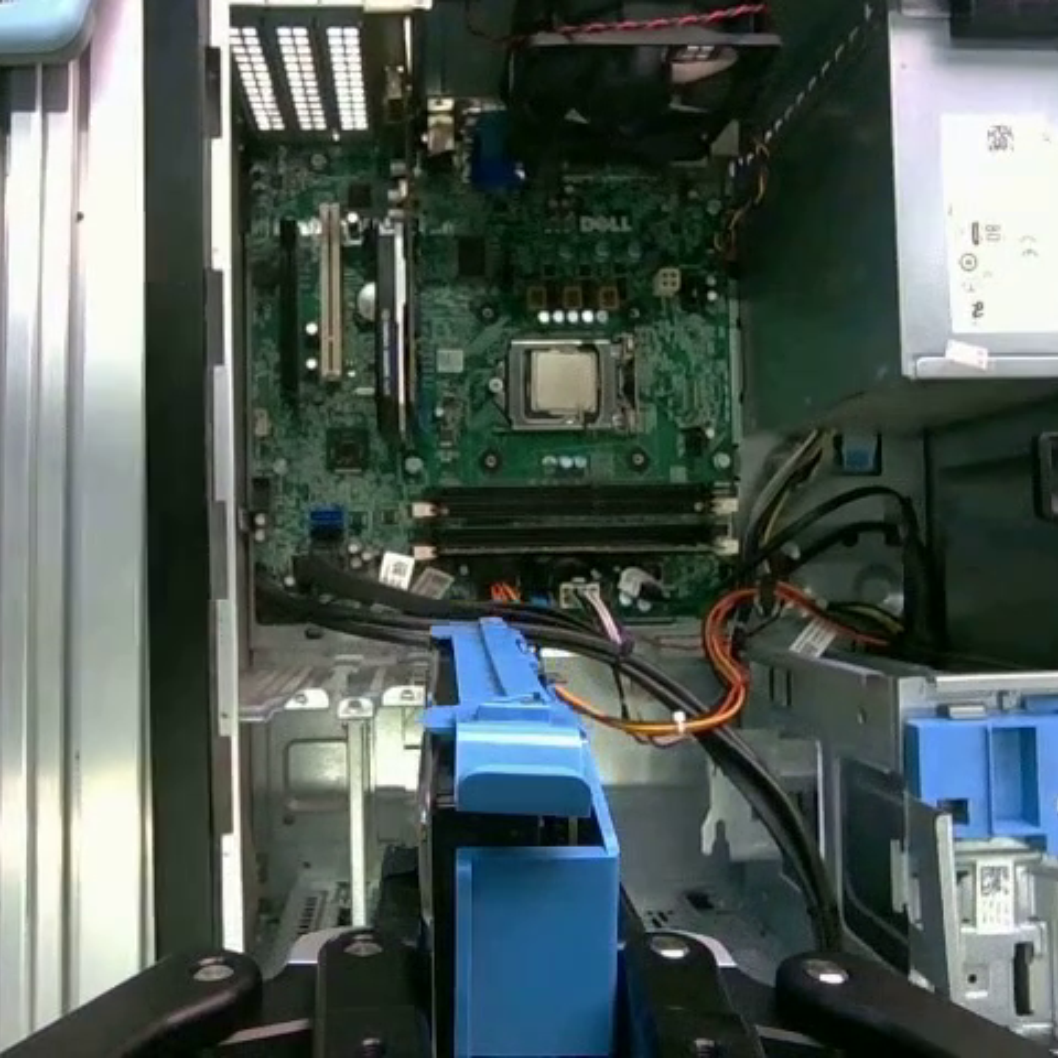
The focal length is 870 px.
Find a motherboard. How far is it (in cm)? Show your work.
Position in the image: (490, 369)
Endpoints: (250, 382), (732, 382)
Apparent size = 732 − 250 = 482 px
Real size ≈ 24.4 cm
Distance from the camera = focal length × real size ÷ apparent size = 870 × 24.4 ÷ 482 = 44.0 cm
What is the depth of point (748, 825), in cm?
39.7
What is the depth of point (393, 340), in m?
0.367
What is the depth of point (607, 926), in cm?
11.0
